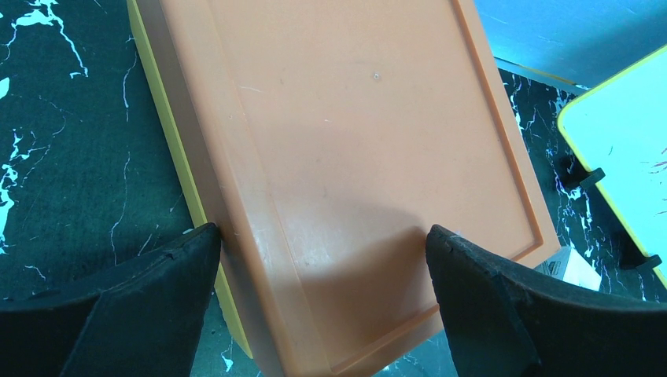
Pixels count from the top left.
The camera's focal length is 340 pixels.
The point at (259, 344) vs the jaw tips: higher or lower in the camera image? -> In the camera image, the point at (259, 344) appears lower than the jaw tips.
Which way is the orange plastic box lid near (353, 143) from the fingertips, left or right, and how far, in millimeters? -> Lining my fingers up with the orange plastic box lid near (353, 143) takes a sideways move of 13 mm to the right.
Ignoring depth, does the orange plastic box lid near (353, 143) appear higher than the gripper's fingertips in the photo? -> Yes.
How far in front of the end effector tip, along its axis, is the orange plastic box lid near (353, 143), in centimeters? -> The orange plastic box lid near (353, 143) lies ahead of the gripper tips, along the gripper axis, by 2.4 cm.
